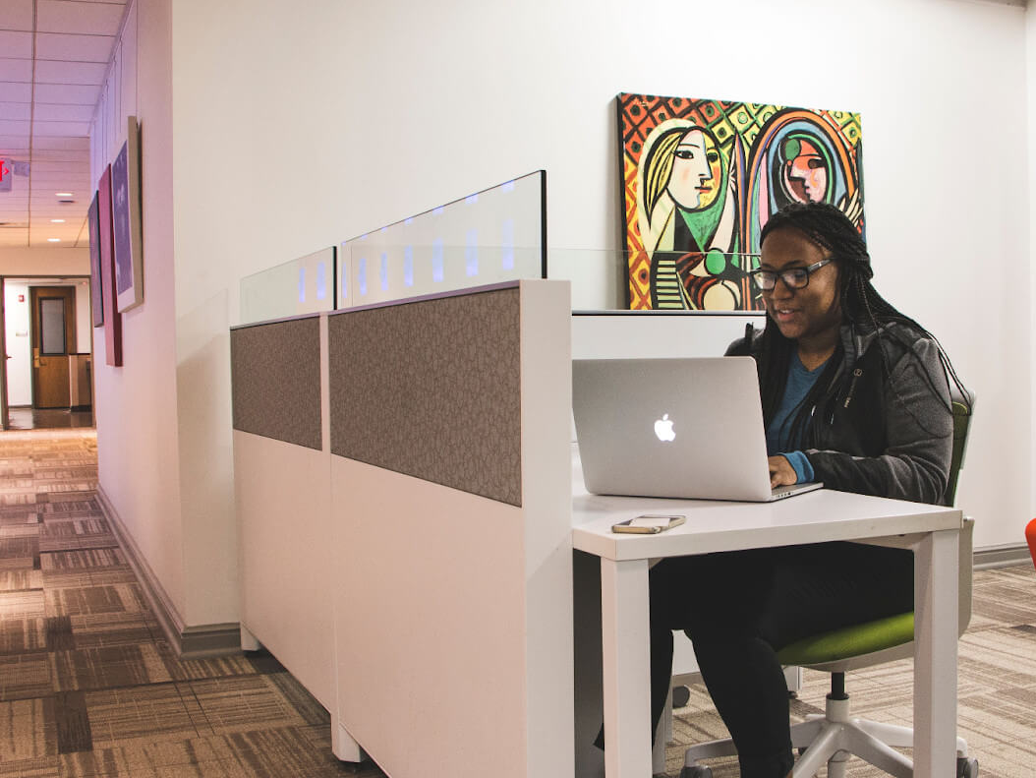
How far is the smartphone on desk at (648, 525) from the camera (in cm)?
165.1
